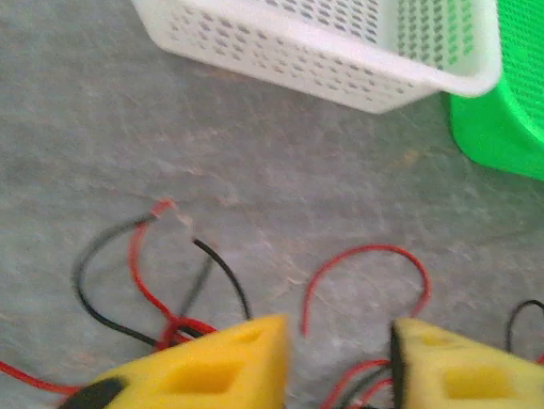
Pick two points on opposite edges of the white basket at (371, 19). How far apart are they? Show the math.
True size ≈ 24.0 cm
Edge pixels: (142, 20), (497, 20)
Size in pixels = 497 - 142 = 355 px
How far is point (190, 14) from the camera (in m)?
0.24
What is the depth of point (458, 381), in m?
0.07
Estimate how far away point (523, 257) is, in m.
0.37
